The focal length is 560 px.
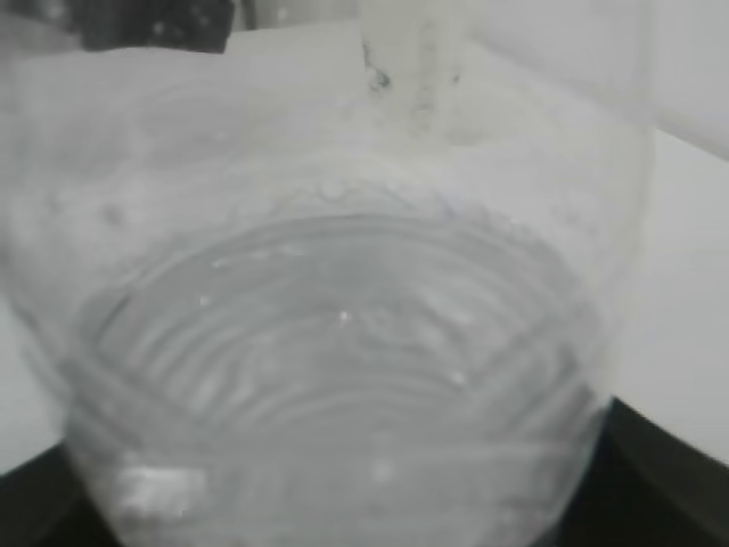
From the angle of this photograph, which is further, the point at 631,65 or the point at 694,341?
the point at 631,65

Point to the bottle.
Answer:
(342,342)

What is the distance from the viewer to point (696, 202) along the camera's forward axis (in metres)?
0.339

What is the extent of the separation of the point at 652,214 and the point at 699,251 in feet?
0.126

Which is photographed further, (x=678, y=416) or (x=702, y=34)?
(x=702, y=34)

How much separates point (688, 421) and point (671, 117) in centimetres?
29.2

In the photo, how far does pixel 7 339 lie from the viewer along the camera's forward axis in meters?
0.251

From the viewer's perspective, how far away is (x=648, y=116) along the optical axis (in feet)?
1.426

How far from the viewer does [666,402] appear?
0.710 feet

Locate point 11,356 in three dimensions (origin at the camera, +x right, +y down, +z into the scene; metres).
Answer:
(-0.153, 0.045, 0.243)

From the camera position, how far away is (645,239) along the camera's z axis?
0.307 m

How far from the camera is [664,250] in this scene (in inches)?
11.78

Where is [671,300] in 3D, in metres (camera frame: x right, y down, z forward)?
(0.143, 0.022, 0.266)

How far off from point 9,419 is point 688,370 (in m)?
0.268

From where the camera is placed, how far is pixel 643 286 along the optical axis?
0.902 feet

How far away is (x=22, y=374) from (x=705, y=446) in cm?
26.6

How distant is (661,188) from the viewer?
353 mm
